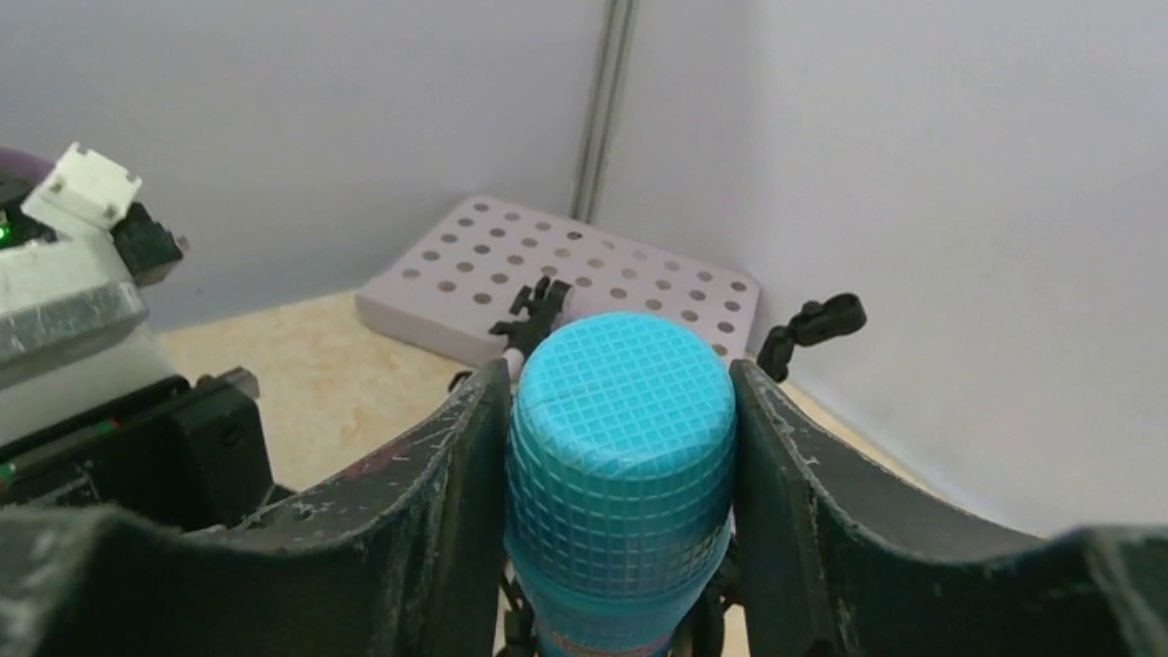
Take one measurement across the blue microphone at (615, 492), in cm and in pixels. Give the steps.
Actual span ≈ 3.7 cm
Endpoints: (510, 490), (731, 495)
Span in pixels = √((731 - 510)² + (495 - 490)²) = 221 px
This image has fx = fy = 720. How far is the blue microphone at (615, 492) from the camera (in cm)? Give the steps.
Depth = focal length · actual span / span in pixels = 720 · 3.7 / 221 = 12.1 cm
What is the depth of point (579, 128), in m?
1.02
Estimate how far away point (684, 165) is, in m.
0.95
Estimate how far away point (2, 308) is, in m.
0.16
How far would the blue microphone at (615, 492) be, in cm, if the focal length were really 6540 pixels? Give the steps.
Depth = focal length · actual span / span in pixels = 6540 · 3.7 / 221 = 109.5 cm
